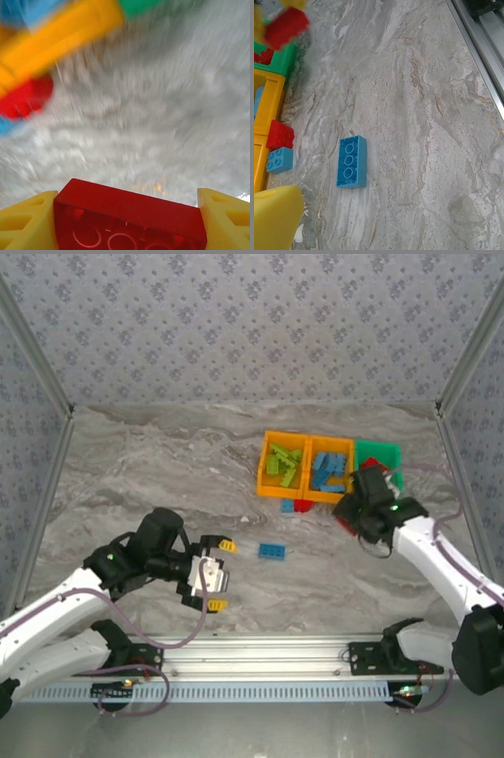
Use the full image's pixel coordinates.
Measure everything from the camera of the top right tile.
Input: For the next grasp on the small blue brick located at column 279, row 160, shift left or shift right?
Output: Left
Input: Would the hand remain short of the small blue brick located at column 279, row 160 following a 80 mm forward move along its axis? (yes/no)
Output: Yes
